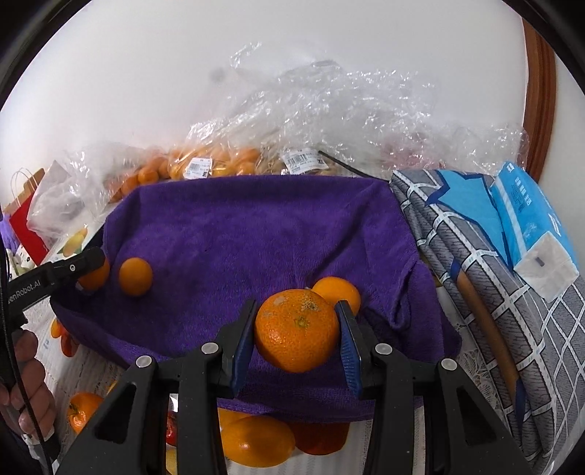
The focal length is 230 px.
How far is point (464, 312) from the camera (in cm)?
13.2
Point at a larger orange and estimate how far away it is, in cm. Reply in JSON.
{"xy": [297, 325], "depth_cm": 8.9}
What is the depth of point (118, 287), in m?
0.167
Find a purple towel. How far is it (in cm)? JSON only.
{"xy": [222, 243], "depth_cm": 20.8}
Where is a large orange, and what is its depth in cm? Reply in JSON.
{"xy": [333, 289], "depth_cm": 13.4}
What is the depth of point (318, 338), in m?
0.088
